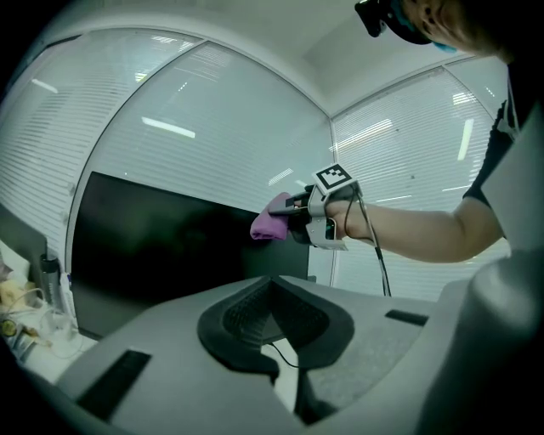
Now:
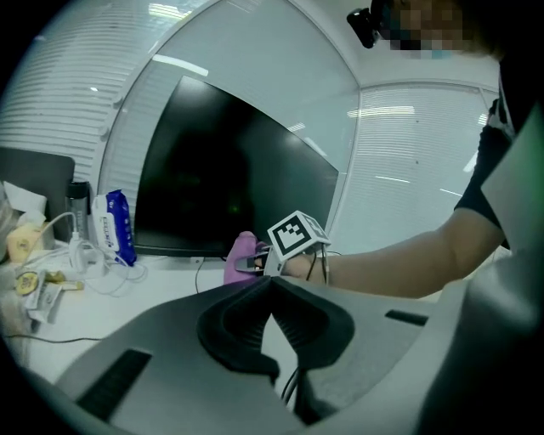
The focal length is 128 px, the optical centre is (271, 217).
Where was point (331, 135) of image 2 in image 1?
[305, 177]
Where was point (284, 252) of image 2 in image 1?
moved
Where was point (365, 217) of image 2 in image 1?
[369, 262]
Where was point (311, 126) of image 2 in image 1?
[274, 175]
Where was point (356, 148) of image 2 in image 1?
hidden
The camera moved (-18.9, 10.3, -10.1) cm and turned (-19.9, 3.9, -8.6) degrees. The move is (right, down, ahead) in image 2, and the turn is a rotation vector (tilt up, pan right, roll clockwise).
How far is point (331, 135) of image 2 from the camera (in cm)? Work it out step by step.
In image 1: (305, 177)
Lens distortion: too large to triangulate
Depth ~ 68.3 cm
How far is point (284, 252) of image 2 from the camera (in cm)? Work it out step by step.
In image 1: it moved, so can't triangulate
Depth ~ 19.2 cm
